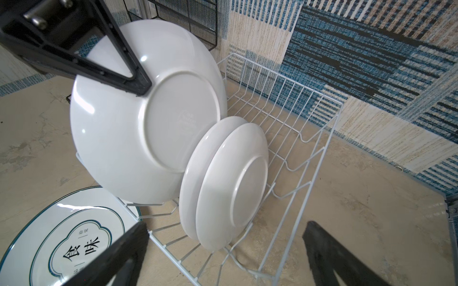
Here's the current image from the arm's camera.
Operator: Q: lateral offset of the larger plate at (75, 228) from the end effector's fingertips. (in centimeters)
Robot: left: 26.8
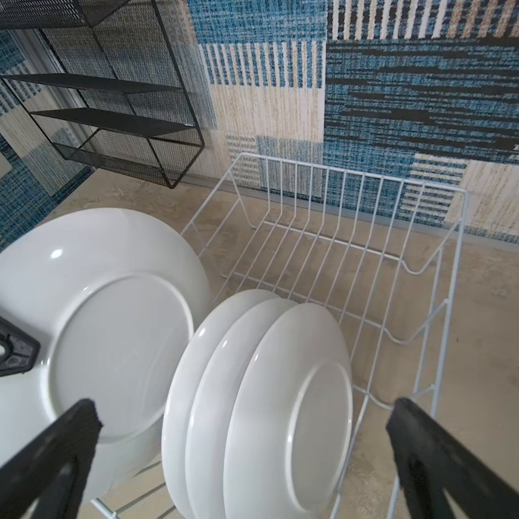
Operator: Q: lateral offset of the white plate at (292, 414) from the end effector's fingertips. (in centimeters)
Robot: right: 3.8
